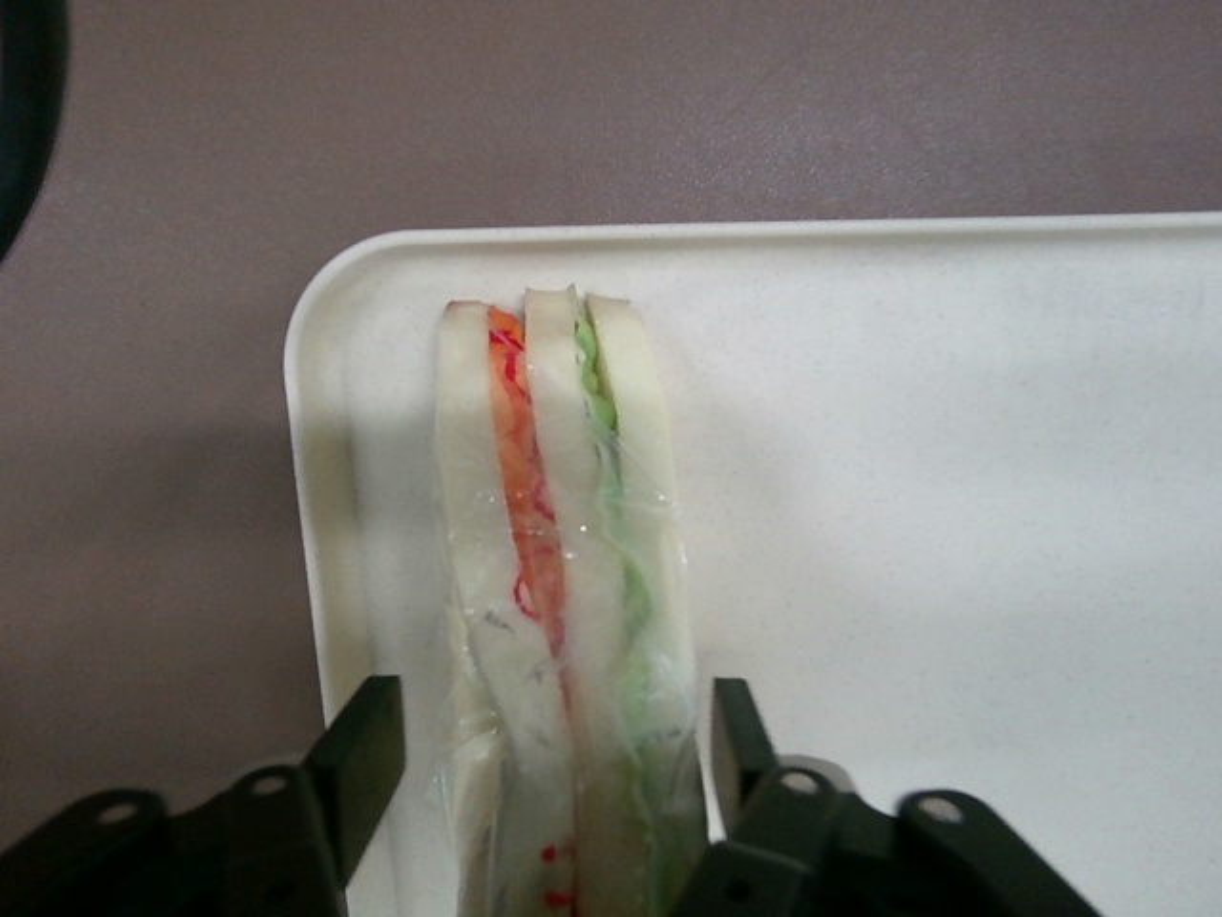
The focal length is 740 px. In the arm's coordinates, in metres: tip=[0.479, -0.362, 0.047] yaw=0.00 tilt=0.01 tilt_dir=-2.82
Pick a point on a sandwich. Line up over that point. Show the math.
Sandwich: pixel (554, 574)
Spot straight below the gripper: (561, 705)
Gap right in the picture ≈ 0.001 m
Gap up in the picture ≈ 0.035 m
Picture right, in the arm's axes = (cos(yaw), sin(yaw)) = (cos(0.00), sin(0.00)) = (1.000, 0.000)
Picture up, in the arm's axes = (-sin(yaw), cos(yaw)) = (0.000, 1.000)
Move = gap right × picture right + gap up × picture up = 0.001 × (1.000, 0.000) + 0.035 × (0.000, 1.000) = (0.001, 0.035) m
New position = tip + move = (0.479, -0.362) + (0.001, 0.035) = (0.480, -0.327) m
Distance to move = √(0.001² + 0.035²) = 0.035 m
Lined up already (within 0.02 m)? 0.035 ≥ 0.02, so no
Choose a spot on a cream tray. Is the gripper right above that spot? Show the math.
Cream tray: pixel (953, 480)
Spot straight below the gripper: (561, 705)
Gap right in the picture ≈ 0.101 m
Gap up in the picture ≈ 0.041 m
Picture right, in the arm's axes = (cos(yaw), sin(yaw)) = (cos(0.00), sin(0.00)) = (1.000, 0.000)
Picture up, in the arm's axes = (-sin(yaw), cos(yaw)) = (0.000, 1.000)
Move = gap right × picture right + gap up × picture up = 0.101 × (1.000, 0.000) + 0.041 × (0.000, 1.000) = (0.101, 0.041) m
New position = tip + move = (0.479, -0.362) + (0.101, 0.041) = (0.580, -0.321) m
Distance to move = √(0.101² + 0.041²) = 0.109 m
Lined up (within 0.02 m)? 0.109 ≥ 0.02, so no
